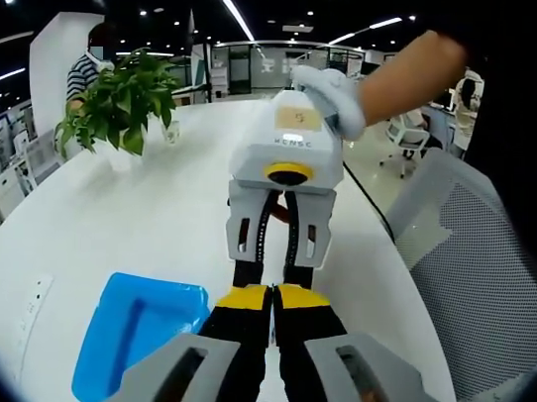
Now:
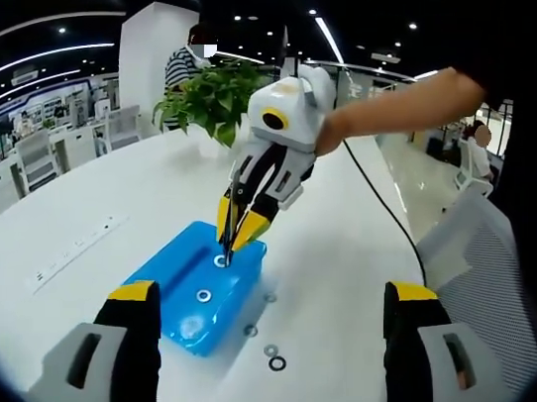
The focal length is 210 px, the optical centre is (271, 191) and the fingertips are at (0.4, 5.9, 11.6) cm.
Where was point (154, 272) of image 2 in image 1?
[94, 357]
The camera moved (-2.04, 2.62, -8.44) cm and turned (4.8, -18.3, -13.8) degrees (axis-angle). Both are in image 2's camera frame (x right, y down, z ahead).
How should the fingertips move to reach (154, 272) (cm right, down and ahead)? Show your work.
Match in image 1: (94, 357)
Lens distortion: too large to triangulate
Depth by eye ≈ 22.5 cm
Right of the camera ≈ -15.1 cm
Down from the camera ≈ 10.5 cm
Offset = (right, down, depth) - fingertips = (-15.1, 10.5, 22.5) - (0.4, 5.9, 11.6) = (-15.5, 4.6, 10.9) cm
Between the fingers? no
